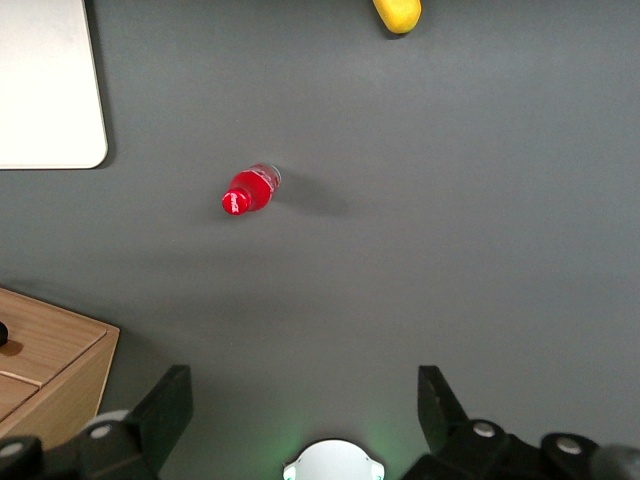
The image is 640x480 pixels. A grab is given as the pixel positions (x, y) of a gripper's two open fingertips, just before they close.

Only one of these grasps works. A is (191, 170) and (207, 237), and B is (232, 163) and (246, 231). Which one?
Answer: B

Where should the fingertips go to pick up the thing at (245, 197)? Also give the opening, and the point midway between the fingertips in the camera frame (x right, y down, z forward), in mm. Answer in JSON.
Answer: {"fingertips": [[229, 176], [262, 214]], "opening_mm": 56, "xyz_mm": [-89, -51, 438]}

